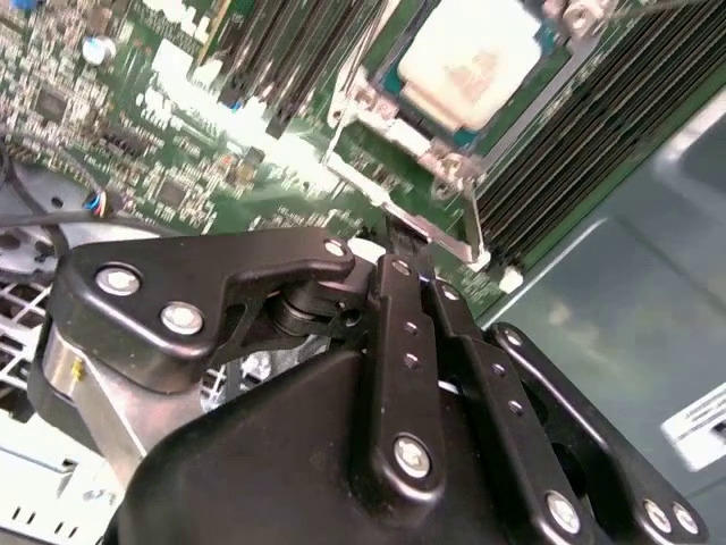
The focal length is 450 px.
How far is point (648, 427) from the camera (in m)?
0.137
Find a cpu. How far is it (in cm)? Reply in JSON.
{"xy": [471, 56], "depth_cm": 16.8}
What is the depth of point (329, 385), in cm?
7.8
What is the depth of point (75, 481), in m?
0.190
